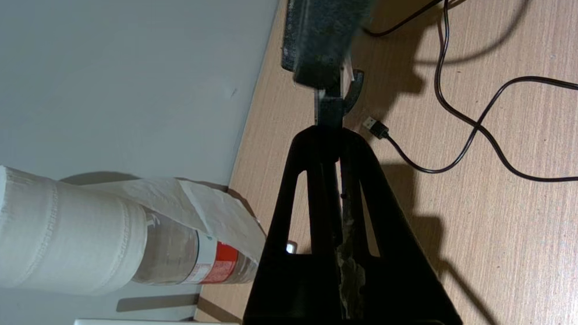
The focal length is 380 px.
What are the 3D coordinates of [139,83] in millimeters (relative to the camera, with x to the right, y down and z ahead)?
(-162, -85, 411)

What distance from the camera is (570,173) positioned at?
0.317 m

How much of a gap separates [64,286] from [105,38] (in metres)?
0.237

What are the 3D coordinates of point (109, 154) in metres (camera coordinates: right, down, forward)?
(-0.185, -0.009, 0.392)

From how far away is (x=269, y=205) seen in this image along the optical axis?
1.605 ft

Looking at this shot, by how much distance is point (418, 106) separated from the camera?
0.412 metres

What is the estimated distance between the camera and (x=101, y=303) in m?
0.397

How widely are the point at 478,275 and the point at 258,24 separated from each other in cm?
42.8

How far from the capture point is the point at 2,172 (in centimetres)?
25.2

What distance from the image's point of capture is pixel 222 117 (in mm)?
513

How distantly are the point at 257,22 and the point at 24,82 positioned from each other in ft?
1.035

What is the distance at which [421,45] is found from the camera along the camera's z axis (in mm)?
429

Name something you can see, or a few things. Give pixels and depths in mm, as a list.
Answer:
- paper roll (46, 234): 250 mm
- bottle (197, 260): 365 mm

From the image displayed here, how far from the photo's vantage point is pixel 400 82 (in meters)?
0.432

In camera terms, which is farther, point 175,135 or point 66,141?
point 175,135

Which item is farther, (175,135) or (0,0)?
(175,135)

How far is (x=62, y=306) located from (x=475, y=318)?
0.382m
